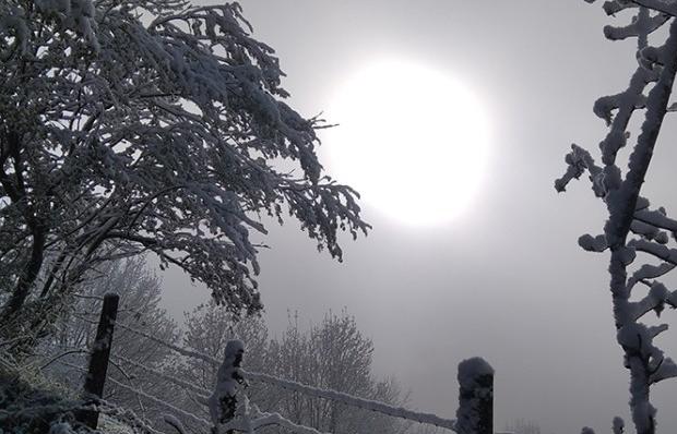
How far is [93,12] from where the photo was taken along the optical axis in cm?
468

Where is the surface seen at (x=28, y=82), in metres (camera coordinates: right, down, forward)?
(-3.53, -1.54, 6.32)

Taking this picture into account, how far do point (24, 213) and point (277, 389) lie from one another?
46.2 feet

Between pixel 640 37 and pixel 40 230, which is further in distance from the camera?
pixel 40 230

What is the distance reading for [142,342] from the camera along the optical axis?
855 inches

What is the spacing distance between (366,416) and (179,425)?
16.1 metres

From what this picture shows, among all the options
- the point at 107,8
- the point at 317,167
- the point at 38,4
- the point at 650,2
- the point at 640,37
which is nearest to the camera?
the point at 650,2

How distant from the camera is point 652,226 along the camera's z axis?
212cm

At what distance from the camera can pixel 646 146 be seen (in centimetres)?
189

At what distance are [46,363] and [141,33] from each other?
3.91m

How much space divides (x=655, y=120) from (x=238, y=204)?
610 cm

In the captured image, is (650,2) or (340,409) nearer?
(650,2)

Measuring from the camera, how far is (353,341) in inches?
813

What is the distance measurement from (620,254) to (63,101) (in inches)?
304

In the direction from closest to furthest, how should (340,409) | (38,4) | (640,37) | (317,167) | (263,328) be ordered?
(640,37), (38,4), (317,167), (340,409), (263,328)

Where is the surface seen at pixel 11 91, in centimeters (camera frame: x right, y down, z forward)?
(-368, -142, 626)

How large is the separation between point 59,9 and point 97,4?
2236mm

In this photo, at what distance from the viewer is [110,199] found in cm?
805

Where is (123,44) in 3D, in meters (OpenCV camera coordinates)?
(-2.52, -2.07, 6.42)

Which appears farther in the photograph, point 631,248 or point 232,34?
point 232,34

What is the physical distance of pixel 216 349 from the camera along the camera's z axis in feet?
68.5

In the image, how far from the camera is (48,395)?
5245mm

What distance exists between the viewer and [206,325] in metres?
22.4
